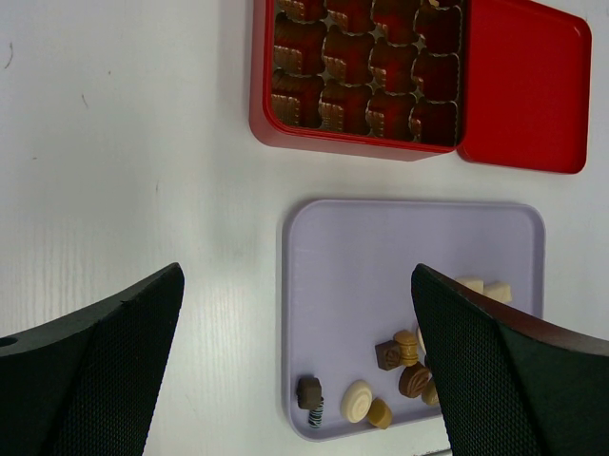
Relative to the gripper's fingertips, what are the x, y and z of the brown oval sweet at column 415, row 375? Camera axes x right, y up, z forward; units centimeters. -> [11.1, -12.5, 21.6]
